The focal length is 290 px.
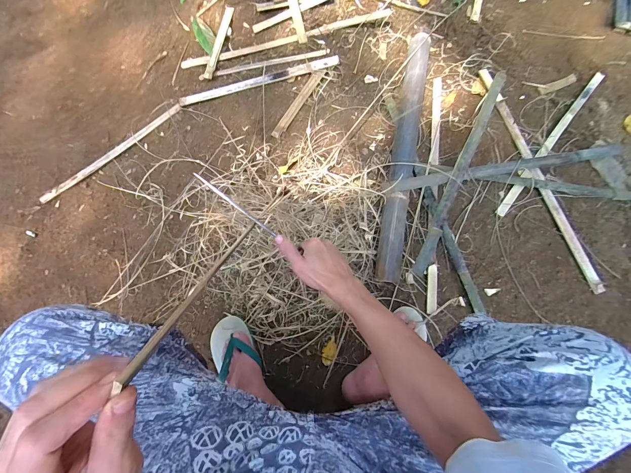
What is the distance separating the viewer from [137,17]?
99.4cm

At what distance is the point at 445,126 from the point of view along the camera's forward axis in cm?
88.1

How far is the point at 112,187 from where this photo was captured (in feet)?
2.789

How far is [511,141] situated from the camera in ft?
2.891

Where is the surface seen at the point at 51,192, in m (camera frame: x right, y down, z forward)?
(-0.773, -0.130, 0.855)

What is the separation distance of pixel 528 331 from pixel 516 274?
445 millimetres

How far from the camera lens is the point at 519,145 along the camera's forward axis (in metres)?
0.869

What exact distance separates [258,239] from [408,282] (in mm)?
412

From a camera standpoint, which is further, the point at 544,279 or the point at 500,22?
the point at 500,22

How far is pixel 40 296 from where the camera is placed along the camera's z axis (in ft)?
2.508

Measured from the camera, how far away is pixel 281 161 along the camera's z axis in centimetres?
87.0

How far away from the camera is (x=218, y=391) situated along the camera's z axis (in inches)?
17.50

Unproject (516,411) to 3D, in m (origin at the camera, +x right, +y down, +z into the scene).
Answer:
(0.236, 0.206, 0.345)

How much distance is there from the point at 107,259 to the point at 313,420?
0.696 m

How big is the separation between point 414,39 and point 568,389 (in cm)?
92.7

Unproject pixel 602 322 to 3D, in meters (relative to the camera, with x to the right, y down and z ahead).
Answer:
(0.763, 0.228, 0.779)

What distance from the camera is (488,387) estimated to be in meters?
0.376

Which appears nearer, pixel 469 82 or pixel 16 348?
pixel 16 348

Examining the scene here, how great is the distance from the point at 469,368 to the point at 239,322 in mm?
510

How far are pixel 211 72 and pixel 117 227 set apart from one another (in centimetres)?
54.1

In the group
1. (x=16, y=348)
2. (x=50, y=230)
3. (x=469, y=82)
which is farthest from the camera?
(x=469, y=82)

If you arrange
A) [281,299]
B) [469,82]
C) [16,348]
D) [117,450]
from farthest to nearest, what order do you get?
[469,82] → [281,299] → [16,348] → [117,450]

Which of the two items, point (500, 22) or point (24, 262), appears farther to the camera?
point (500, 22)
